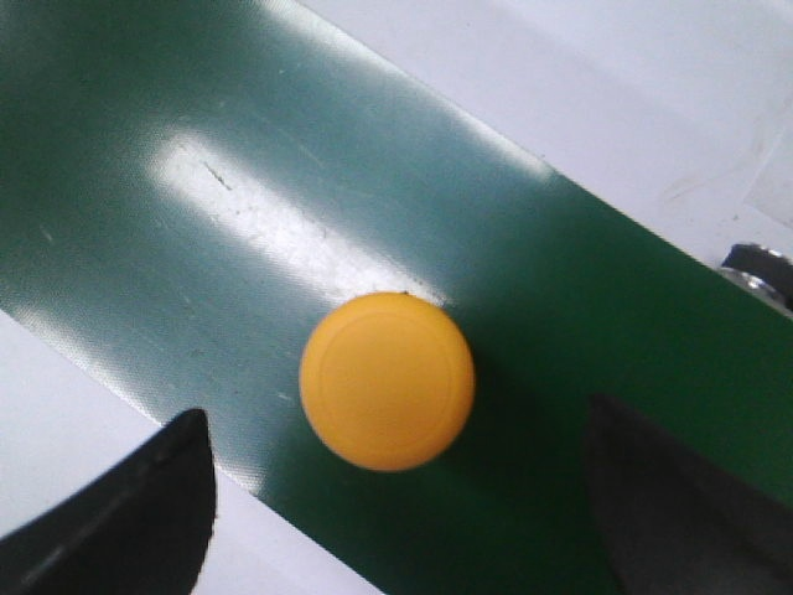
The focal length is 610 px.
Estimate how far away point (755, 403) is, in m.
0.20
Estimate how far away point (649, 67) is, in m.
0.28
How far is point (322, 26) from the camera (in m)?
0.22
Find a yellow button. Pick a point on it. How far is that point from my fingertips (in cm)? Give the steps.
Where the fingertips would meet: at (407, 450), depth ≈ 11.7 cm
Yellow button: at (387, 366), depth ≈ 14.4 cm
Forward = object depth − fingertip depth = 14.4 − 11.7 = 2.7 cm
Right of the fingertips ≈ -0.4 cm
Down from the fingertips ≈ -1.2 cm
Distance = √(forward² + right² + down²) = √(2.7² + (-0.4)² + (-1.2)²) = 3.0 cm
